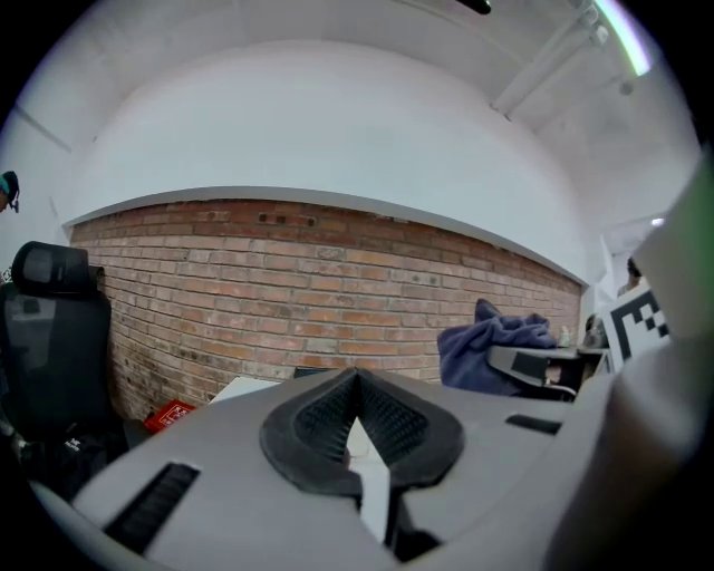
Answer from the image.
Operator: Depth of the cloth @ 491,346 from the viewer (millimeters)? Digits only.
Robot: 155
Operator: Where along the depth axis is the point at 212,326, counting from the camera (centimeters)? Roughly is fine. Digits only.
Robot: 53
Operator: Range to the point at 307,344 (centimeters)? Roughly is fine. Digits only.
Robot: 59
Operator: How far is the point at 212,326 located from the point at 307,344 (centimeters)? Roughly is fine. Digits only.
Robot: 39
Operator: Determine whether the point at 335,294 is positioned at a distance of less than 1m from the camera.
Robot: Yes
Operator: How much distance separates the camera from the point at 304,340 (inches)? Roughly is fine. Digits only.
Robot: 23
